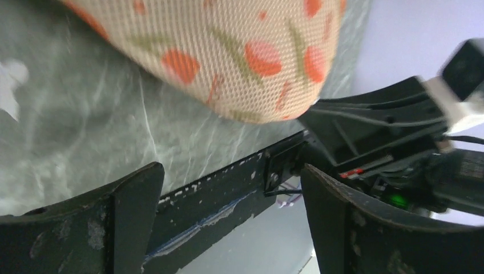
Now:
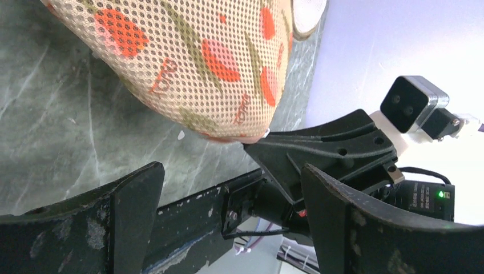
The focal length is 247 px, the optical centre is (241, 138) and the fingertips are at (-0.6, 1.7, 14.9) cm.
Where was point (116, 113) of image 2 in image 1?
[165, 105]
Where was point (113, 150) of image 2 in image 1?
[165, 134]
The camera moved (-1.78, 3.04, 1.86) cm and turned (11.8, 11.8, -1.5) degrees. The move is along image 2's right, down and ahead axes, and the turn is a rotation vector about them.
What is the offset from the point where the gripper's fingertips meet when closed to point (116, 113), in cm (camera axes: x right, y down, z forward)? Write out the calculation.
Same point in image 1: (165, 105)
Lens distortion: small
Without the rotation = (165, 105) rotated by (-11.8, -11.8, 1.5) degrees = (106, 153)
Shift in y = 153 − 113 = 40 px
Pixels from centre = 153 − 138 = 15 px
Depth = (focal length × move down − pixels from centre × move ahead) ÷ shift = (247 × 3.04 − 15 × 1.86) ÷ 40 = (750.88 − 27.9) ÷ 40 = 722.98 ÷ 40 = 18.1 cm
Right of the camera = (x − centre x) × depth ÷ focal length = (116 − 241) × 18.1 ÷ 247 = -9.2 cm
Down from the camera = (y − centre y) × depth ÷ focal length = (113 − 138) × 18.1 ÷ 247 = -1.8 cm
Offset = (right, down, depth) − fingertips = (-9.2, -1.8, 18.1) − (-0.6, 1.7, 14.9) = (-8.6, -3.5, 3.2) cm
Between the fingers? no
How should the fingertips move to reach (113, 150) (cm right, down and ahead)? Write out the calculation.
Same point in image 1: (165, 134)
Lens distortion: small
Without the rotation = (165, 134) rotated by (-11.8, -11.8, 1.5) degrees = (102, 185)
Shift in y = 185 − 150 = 35 px
Pixels from centre = 185 − 138 = 47 px
Depth = (focal length × move down − pixels from centre × move ahead) ÷ shift = (247 × 3.04 − 47 × 1.86) ÷ 35 = (750.88 − 87.42) ÷ 35 = 663.46 ÷ 35 = 19.0 cm
Right of the camera = (x − centre x) × depth ÷ focal length = (113 − 241) × 19.0 ÷ 247 = -9.8 cm
Down from the camera = (y − centre y) × depth ÷ focal length = (150 − 138) × 19.0 ÷ 247 = 0.9 cm
Offset = (right, down, depth) − fingertips = (-9.8, 0.9, 19.0) − (-0.6, 1.7, 14.9) = (-9.2, -0.8, 4.1) cm
Between the fingers? no
